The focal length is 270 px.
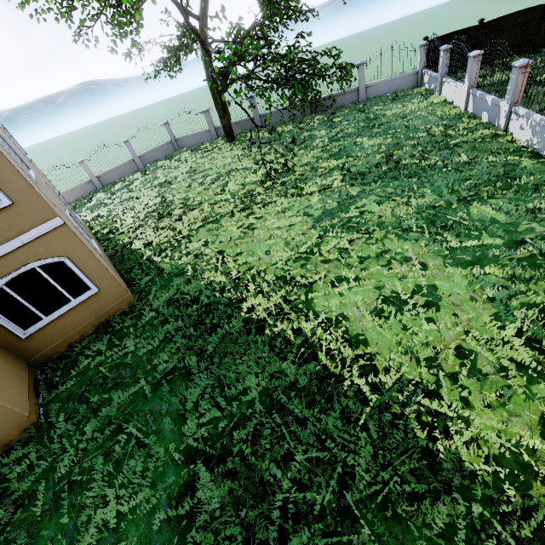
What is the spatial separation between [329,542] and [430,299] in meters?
4.82

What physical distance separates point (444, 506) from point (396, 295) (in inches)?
154

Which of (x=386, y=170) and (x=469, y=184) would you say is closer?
(x=469, y=184)

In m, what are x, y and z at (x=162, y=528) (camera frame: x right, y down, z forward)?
(-1.84, 4.26, 4.54)

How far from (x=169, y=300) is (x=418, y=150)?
1153 cm

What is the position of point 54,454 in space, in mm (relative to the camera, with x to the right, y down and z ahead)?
(-4778, 3977, 5961)

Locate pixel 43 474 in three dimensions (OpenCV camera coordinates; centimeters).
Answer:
(-479, 422, 569)

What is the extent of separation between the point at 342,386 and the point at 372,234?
16.4 feet

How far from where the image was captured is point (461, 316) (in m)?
5.67

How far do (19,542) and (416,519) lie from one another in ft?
21.9

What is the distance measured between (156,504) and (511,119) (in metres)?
15.6

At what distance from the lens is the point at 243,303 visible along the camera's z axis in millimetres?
7793

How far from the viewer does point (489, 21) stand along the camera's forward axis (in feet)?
52.1

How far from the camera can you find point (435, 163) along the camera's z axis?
10492mm

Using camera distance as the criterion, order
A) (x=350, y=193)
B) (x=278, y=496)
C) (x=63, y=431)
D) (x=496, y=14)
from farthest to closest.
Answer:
(x=496, y=14) > (x=350, y=193) > (x=63, y=431) > (x=278, y=496)

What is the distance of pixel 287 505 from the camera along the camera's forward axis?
4.40 meters

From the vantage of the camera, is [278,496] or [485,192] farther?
[485,192]

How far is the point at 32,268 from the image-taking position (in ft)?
23.4

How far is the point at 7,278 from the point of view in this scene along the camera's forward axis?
683 cm

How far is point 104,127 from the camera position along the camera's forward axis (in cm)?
6088

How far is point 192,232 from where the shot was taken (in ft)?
37.9

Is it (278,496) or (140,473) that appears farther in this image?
(140,473)

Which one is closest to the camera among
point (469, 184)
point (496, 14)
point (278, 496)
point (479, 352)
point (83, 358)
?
point (278, 496)
